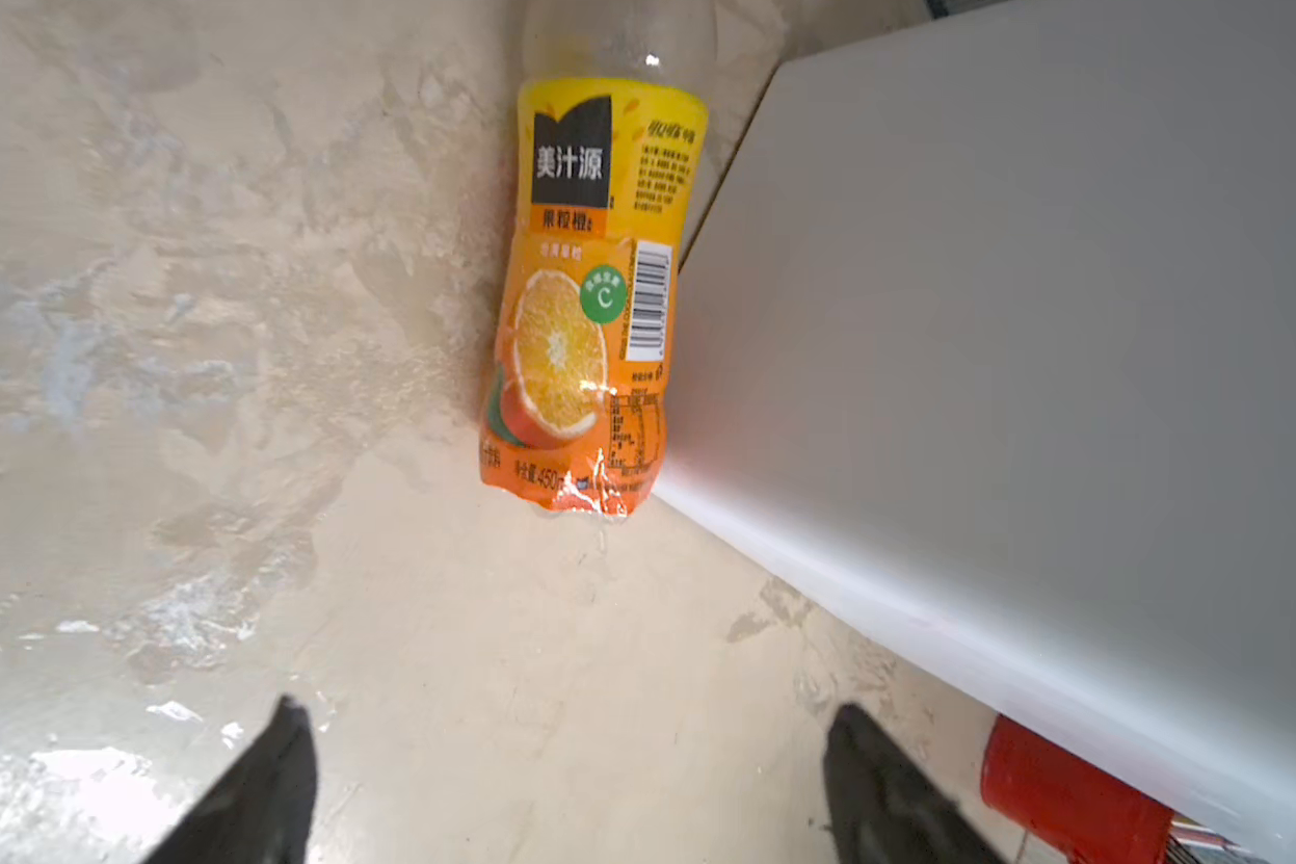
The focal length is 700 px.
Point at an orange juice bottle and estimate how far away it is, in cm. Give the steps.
Position in the image: (619, 14)
Edges: (519, 152), (695, 171)
Apparent span = √((695 − 519)² + (171 − 152)²) = 177 px
Real span ≈ 5.5 cm
Distance from the camera = focal length × real span ÷ apparent span = 700 × 5.5 ÷ 177 = 21.8 cm
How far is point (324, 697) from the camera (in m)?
0.23
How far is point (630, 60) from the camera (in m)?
0.21
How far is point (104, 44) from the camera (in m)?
0.18
